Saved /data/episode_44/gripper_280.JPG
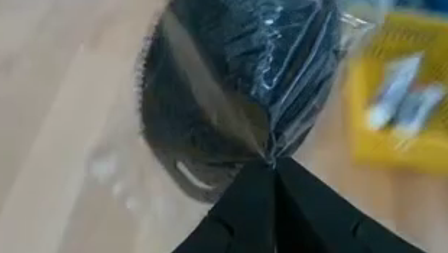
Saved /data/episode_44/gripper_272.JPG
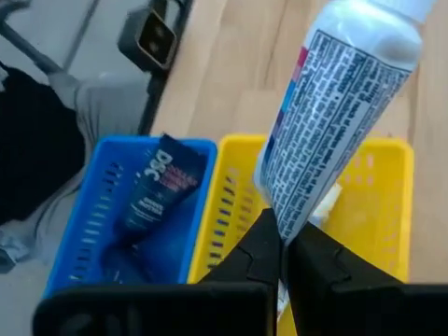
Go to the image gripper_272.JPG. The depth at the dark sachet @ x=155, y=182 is 22 cm.
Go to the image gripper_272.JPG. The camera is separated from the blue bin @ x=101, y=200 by 25 cm.
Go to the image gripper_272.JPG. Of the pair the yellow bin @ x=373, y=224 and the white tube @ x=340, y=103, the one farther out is the yellow bin.
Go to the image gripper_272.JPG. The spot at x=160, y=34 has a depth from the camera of 31 cm.
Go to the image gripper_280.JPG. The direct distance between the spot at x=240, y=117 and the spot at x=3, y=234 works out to 26 cm.
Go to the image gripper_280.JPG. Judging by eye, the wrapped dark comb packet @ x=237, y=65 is 12 cm from the camera.
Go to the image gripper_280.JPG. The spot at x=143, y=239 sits 32 cm from the camera.
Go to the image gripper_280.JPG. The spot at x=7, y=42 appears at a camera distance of 42 cm.
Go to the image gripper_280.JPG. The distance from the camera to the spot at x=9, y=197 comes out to 33 cm.
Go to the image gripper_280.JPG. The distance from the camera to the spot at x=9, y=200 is 33 cm.
